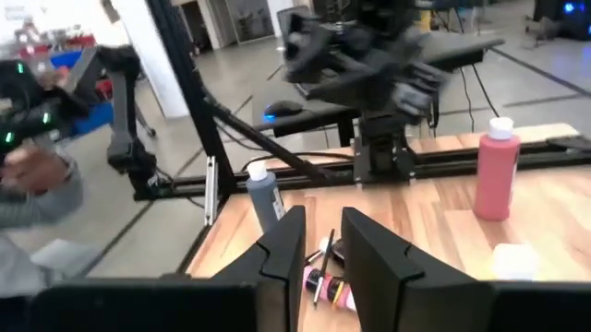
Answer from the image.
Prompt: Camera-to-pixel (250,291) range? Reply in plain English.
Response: The range from the camera to pixel (250,291) is 3.5 cm.

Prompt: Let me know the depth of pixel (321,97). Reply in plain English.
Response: From the lens, pixel (321,97) is about 26.7 cm away.

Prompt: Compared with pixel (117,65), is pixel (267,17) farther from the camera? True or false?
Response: True

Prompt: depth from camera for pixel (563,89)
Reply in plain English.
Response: The camera's distance to pixel (563,89) comes out to 272.5 cm.

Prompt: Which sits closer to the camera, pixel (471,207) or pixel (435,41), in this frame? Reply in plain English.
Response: Of pixel (471,207) and pixel (435,41), the shallower in depth is pixel (471,207).

